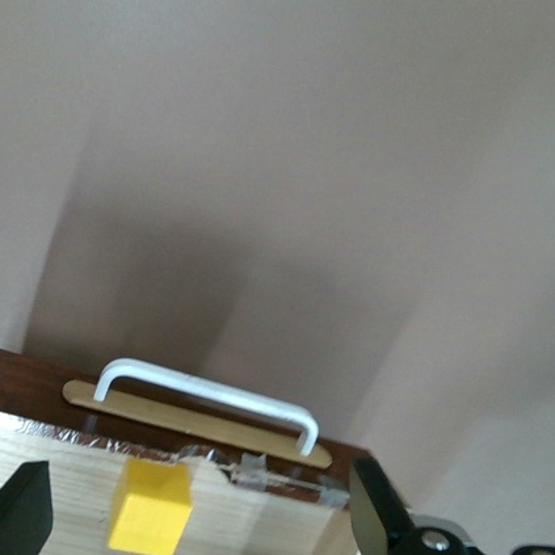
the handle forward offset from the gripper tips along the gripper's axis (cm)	17.3
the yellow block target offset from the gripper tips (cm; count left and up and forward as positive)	(4.6, -11.4, 17.4)
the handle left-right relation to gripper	left
